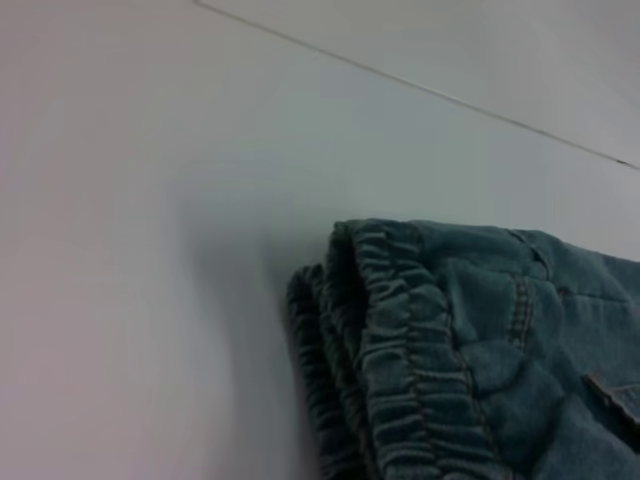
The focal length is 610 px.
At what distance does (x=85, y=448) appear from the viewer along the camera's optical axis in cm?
18.0

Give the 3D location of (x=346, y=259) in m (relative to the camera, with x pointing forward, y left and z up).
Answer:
(0.232, -0.013, -0.006)

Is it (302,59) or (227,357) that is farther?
(302,59)

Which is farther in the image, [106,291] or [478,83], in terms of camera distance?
[478,83]

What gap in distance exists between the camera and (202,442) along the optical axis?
19.9 cm

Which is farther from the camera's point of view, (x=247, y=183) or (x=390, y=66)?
(x=390, y=66)

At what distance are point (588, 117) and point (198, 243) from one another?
44.9 cm

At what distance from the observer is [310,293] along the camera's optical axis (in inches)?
9.68

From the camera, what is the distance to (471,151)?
0.408 meters

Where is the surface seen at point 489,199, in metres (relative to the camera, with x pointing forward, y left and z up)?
(0.384, -0.111, 0.027)

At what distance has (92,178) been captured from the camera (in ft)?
0.775

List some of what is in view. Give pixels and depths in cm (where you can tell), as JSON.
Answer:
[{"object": "bench", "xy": [131, 251], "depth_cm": 22.7}, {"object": "waist", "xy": [400, 341]}]

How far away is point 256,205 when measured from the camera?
27.4 centimetres

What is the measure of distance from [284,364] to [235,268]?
44 mm

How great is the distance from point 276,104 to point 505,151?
18.9 centimetres

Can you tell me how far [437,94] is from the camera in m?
0.430

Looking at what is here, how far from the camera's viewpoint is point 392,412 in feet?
0.645
